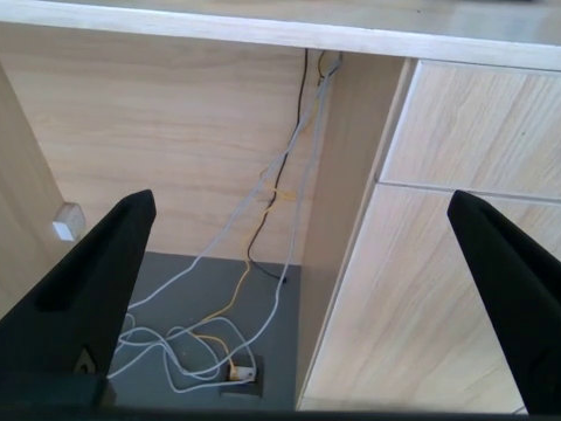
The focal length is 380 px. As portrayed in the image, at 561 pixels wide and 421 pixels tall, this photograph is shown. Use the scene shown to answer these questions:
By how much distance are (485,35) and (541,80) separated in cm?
5.9

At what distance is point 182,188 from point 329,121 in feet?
1.62

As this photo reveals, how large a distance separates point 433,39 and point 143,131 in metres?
0.86

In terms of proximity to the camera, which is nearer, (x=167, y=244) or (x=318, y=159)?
(x=318, y=159)

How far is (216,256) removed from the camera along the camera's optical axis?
4.342 feet

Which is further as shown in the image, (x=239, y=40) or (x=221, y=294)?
(x=221, y=294)

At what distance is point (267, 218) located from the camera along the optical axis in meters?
1.17

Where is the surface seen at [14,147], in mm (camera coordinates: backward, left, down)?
(-957, 656, -154)

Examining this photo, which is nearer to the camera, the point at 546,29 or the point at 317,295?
the point at 546,29

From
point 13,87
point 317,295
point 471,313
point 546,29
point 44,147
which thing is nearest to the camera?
point 546,29

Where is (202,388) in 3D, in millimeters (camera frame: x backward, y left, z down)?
(-1053, 212, 489)

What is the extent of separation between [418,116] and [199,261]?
1089mm

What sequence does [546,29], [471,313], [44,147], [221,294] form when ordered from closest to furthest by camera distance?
1. [546,29]
2. [471,313]
3. [44,147]
4. [221,294]

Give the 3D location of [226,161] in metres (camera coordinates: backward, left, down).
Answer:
(-1.033, 0.143, -0.126)

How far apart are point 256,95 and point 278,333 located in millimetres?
687

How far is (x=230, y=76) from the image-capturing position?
867mm

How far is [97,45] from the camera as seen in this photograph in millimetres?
845

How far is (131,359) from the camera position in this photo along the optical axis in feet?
3.58

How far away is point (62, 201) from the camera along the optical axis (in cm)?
117.3

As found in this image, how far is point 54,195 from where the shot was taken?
1.13 m

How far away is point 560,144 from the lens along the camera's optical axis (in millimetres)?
327

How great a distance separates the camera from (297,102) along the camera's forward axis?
89.0cm

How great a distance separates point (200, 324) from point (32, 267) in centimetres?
49.2
